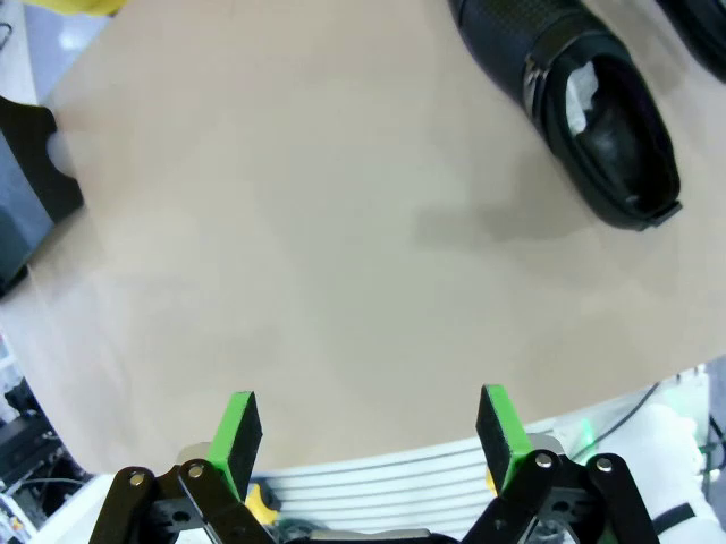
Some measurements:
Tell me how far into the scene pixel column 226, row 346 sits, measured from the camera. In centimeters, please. Maybe 43.4 centimeters.
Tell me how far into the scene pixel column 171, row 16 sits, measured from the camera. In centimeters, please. Maybe 33.4 centimeters.
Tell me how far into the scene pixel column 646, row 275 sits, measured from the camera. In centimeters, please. Maybe 29.4 centimeters.
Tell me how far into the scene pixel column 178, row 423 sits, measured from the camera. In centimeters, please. Maybe 50.5 centimeters.
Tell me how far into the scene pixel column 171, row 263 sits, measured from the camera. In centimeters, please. Maybe 42.1 centimeters.
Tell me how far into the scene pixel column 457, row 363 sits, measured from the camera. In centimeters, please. Maybe 36.6 centimeters.
